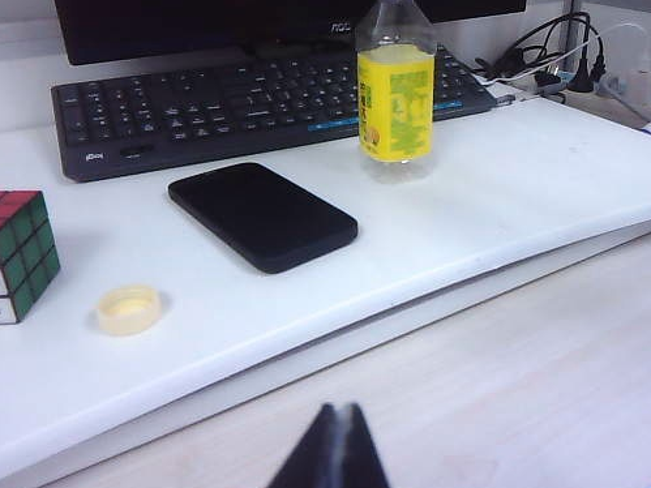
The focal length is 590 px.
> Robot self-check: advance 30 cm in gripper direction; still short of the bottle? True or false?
true
